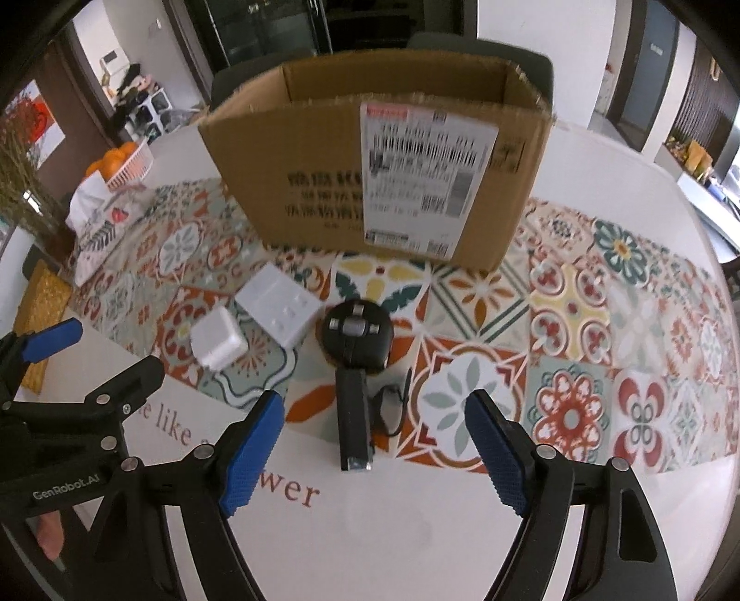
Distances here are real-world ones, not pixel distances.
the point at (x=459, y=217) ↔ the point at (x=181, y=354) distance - 283mm.
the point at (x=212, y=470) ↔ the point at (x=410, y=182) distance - 180mm.
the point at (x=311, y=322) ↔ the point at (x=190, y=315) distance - 148mm.
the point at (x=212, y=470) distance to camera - 65mm.
